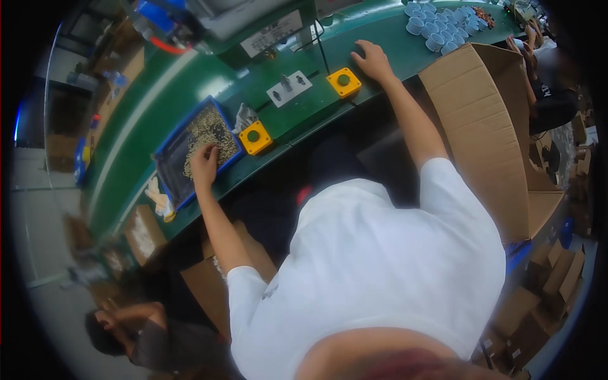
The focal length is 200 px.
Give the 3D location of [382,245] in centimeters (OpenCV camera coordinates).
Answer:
(9.8, 7.1, 23.7)

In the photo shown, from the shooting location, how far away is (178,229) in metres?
0.568

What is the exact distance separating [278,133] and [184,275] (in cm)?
83.5

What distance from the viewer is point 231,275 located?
16.00 inches

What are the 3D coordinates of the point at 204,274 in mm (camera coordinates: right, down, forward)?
(-542, 429, 845)

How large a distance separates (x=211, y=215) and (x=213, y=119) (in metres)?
0.295

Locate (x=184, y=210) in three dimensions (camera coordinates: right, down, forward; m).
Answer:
(-0.416, 0.062, 0.557)

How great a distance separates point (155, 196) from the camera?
0.548 m

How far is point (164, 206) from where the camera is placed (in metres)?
0.550

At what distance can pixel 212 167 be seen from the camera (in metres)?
0.465

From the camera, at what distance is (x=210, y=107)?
20.22 inches

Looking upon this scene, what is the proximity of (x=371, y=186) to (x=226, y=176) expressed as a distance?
41.6cm

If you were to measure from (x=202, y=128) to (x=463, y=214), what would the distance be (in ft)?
2.186

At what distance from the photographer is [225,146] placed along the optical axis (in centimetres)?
51.1

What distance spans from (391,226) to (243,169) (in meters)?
0.407

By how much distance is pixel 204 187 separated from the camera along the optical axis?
1.483 ft

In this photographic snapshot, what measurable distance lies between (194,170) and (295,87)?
33.4 centimetres

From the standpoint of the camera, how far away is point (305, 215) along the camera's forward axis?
1.739 ft
